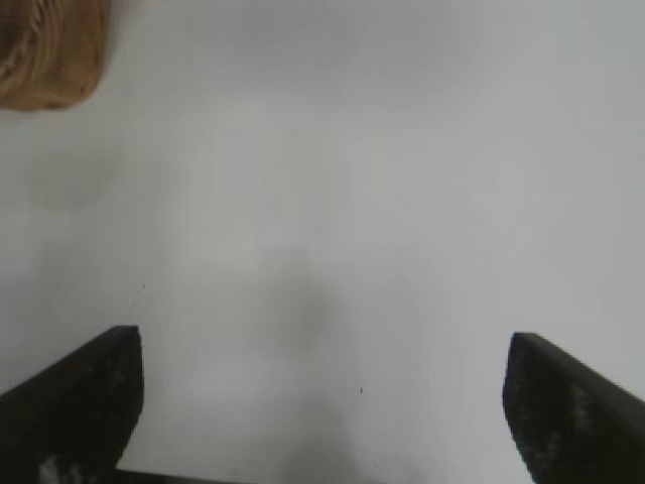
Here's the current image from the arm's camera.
Operator: What is the depth value of the spot at pixel x=582, y=107?
Robot: 12.3 in.
Operator: Please tell me the depth of the spot at pixel x=374, y=289 as seen from the camera.
Robot: 11.5 in.
Operator: From this vantage point, how far off is the spot at pixel x=324, y=139?
Robot: 12.4 in.
Operator: I need to know if the spot at pixel x=250, y=393 is closer than 22 in to the camera.
Robot: Yep.
Operator: Depth of the spot at pixel x=547, y=299 from the viewer?
Robot: 11.3 in.
